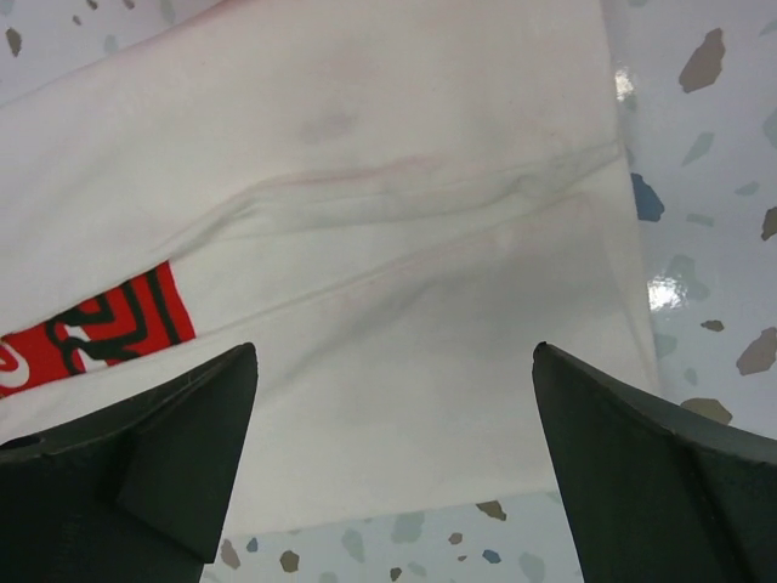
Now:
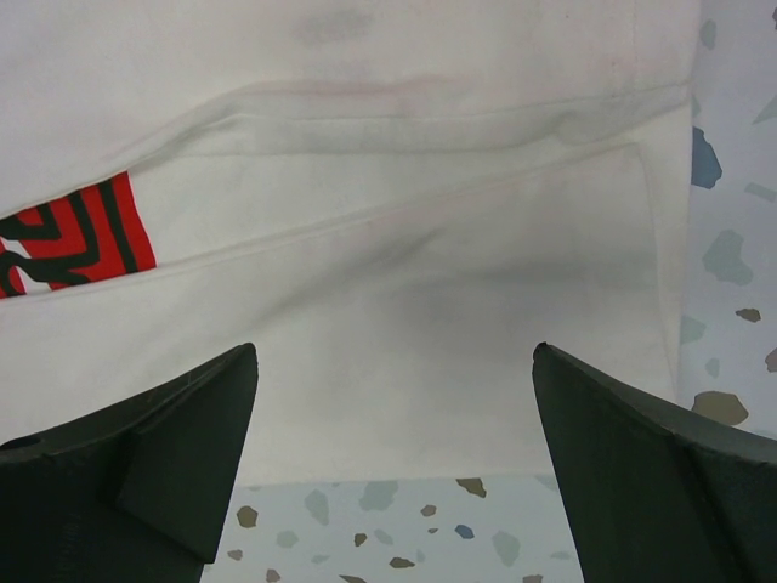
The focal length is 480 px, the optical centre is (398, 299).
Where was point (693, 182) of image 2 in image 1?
[641, 218]
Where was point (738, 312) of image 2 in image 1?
[703, 324]
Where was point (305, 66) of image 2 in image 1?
[308, 160]
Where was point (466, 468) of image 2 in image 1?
[484, 491]
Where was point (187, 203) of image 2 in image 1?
[219, 281]
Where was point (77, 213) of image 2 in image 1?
[128, 298]
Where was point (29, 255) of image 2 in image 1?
[89, 338]
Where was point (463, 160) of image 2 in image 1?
[445, 221]
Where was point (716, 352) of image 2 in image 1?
[691, 362]
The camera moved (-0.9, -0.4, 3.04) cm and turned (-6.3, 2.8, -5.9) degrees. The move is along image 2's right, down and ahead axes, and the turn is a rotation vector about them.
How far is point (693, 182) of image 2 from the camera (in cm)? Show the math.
Match in image 1: (641, 218)
Lens distortion: small
Without the rotation = (641, 218) rotated by (6.3, -2.8, 5.9) degrees = (627, 190)
Parallax in x = 627 - 693 = -66 px
Pixels from centre = 627 - 398 = 229 px
Depth = (focal length * move right - pixels from centre * move ahead) / parallax = (480 * (-0.9) - 229 * 3.04) / (-66) = (-432 - 696.16) / (-66) = -1128.16 / (-66) = 17.1 cm
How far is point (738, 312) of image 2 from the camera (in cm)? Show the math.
Match in image 1: (703, 324)
Lens distortion: small
Without the rotation = (703, 324) rotated by (6.3, -2.8, 5.9) degrees = (669, 300)
Parallax in x = 669 - 738 = -69 px
Pixels from centre = 669 - 398 = 271 px
Depth = (focal length * move right - pixels from centre * move ahead) / parallax = (480 * (-0.9) - 271 * 3.04) / (-69) = (-432 - 823.84) / (-69) = -1255.84 / (-69) = 18.2 cm
